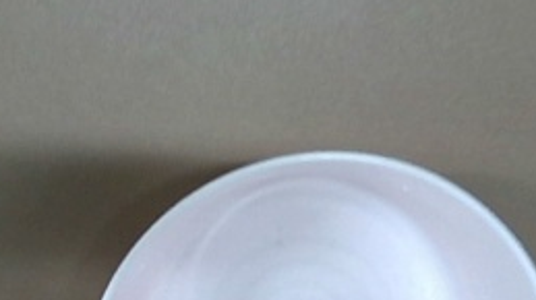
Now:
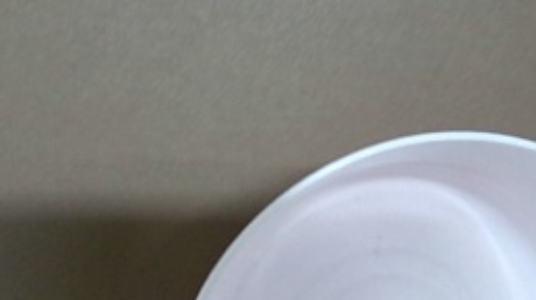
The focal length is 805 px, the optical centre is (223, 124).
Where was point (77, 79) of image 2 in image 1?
[80, 73]
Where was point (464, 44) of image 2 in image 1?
[419, 58]
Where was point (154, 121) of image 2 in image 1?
[146, 112]
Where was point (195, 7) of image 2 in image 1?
[186, 14]
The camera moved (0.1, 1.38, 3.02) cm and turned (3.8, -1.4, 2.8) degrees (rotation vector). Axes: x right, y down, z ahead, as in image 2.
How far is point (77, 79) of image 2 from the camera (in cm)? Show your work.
Match in image 1: (80, 73)
Lens distortion: small
Corrected for the turn = (80, 73) rotated by (-3.8, 1.4, -2.8) degrees = (99, 133)
Shift in y = 133 - 79 = 54 px
Pixels from centre = 133 - 124 = 9 px
Depth = (focal length * move down - pixels from centre * move ahead) / shift = (805 * 1.38 - 9 * 3.02) / 54 = (1110.9 - 27.18) / 54 = 1083.72 / 54 = 20.1 cm
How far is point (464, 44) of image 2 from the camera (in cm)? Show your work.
Match in image 1: (419, 58)
Lens distortion: small
Corrected for the turn = (419, 58) rotated by (-3.8, 1.4, -2.8) degrees = (437, 101)
Shift in y = 101 - 44 = 57 px
Pixels from centre = 101 - 124 = -23 px
Depth = (focal length * move down - pixels from centre * move ahead) / shift = (805 * 1.38 - (-23) * 3.02) / 57 = (1110.9 - (-69.46)) / 57 = 1180.36 / 57 = 20.7 cm
